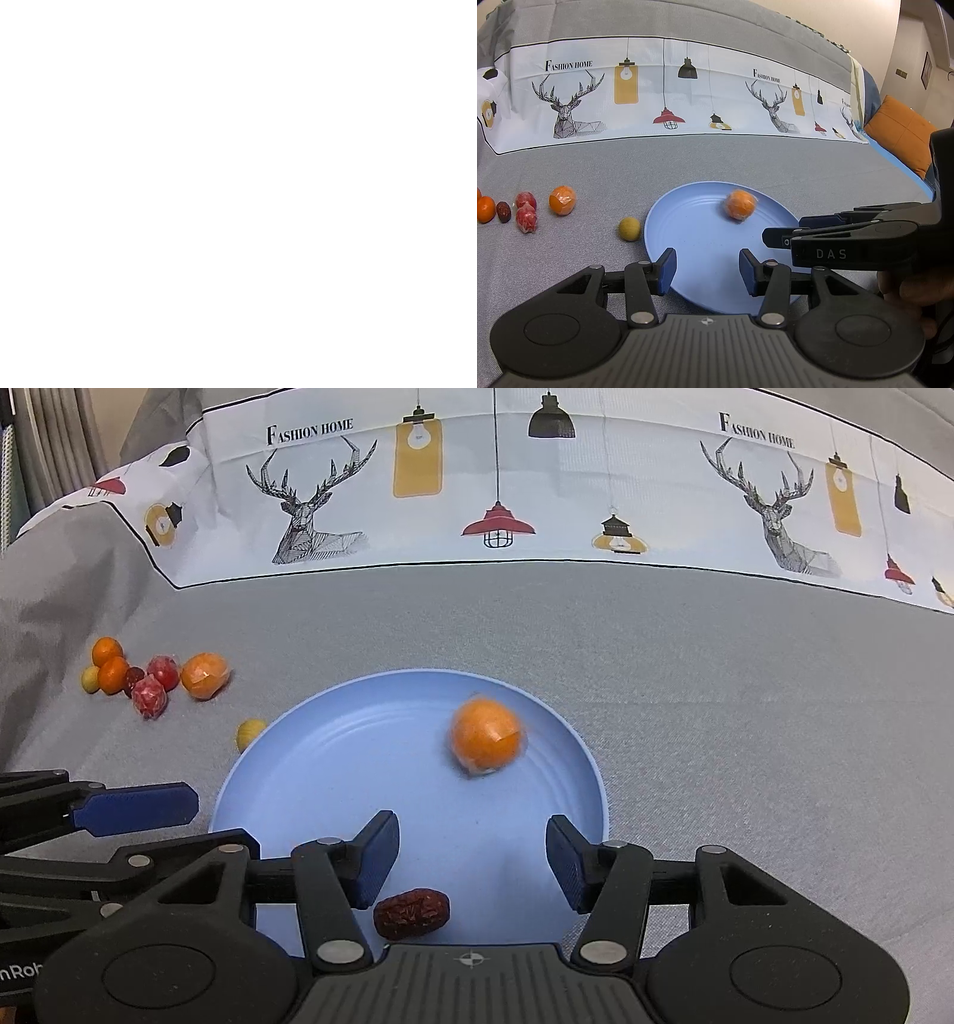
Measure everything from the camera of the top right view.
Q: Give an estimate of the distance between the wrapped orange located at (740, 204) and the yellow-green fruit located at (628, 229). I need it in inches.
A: Roughly 5.6 in.
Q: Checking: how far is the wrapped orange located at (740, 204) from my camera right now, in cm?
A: Roughly 28.5 cm.
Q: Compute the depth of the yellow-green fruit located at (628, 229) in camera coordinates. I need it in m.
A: Roughly 0.232 m.
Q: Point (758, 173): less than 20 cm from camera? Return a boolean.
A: False
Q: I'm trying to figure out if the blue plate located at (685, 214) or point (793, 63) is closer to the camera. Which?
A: The blue plate located at (685, 214).
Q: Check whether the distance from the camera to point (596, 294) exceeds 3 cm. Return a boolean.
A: True
